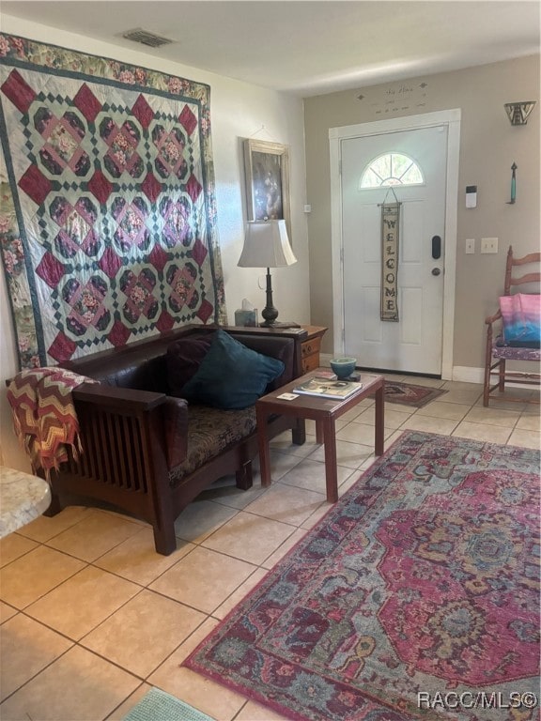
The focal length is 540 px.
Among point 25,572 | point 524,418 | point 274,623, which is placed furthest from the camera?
point 524,418

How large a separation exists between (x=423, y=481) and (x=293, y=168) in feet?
9.76

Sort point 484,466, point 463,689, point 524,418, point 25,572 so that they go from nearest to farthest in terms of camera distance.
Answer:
1. point 463,689
2. point 25,572
3. point 484,466
4. point 524,418

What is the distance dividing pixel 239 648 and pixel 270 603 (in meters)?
0.24

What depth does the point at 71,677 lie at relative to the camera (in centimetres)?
173

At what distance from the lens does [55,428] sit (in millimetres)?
2355

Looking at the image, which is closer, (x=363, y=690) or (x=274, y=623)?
(x=363, y=690)

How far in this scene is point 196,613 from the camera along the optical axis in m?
1.98

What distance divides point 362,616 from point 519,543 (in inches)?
32.3

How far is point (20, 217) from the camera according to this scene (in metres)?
2.58

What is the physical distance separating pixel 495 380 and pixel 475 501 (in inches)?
77.1

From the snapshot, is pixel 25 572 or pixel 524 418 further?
pixel 524 418

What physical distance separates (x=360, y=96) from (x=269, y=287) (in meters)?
1.88

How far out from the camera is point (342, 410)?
2.65 metres

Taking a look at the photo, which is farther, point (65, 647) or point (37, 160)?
point (37, 160)

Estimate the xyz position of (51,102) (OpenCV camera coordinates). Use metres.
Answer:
(-1.08, -1.27, 2.67)

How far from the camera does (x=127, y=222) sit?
314 cm

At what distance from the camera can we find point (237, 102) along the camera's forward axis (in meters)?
3.95

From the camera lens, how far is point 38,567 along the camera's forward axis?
7.55 feet

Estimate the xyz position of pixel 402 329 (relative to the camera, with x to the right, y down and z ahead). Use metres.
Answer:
(1.14, -0.27, 4.68)

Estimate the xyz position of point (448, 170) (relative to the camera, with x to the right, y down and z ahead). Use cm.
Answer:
(137, -146, 416)

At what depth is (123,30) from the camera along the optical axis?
2783 mm

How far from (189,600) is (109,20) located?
2672 millimetres
